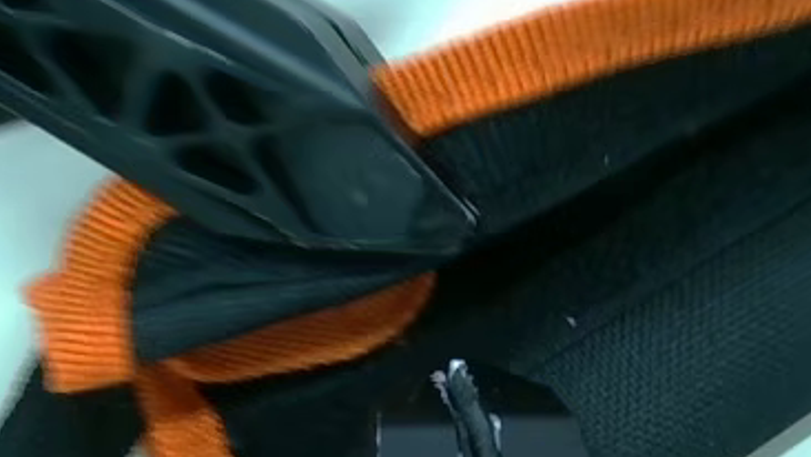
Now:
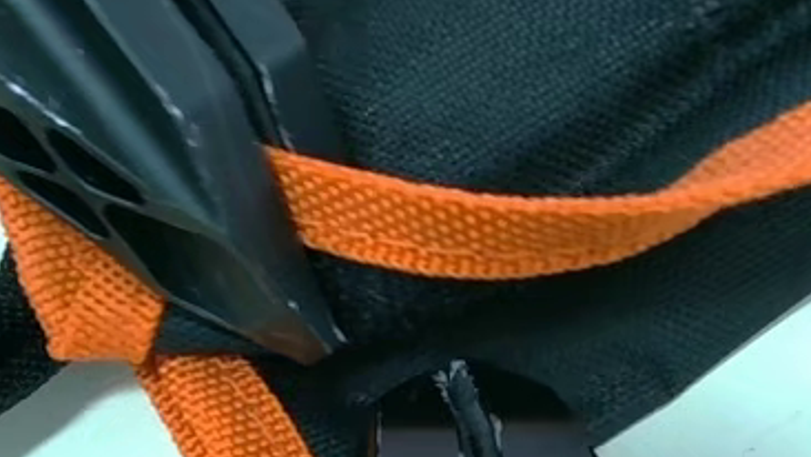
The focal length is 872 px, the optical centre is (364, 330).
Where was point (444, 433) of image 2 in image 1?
on the gripper
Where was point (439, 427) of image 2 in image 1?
on the gripper
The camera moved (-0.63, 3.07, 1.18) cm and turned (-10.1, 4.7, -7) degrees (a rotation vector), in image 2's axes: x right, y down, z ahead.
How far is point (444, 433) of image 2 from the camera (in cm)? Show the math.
In image 1: it moves with the camera, so can't triangulate
Estimated depth ≈ 7.9 cm
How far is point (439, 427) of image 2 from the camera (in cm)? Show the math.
In image 1: it moves with the camera, so can't triangulate
Estimated depth ≈ 8.0 cm
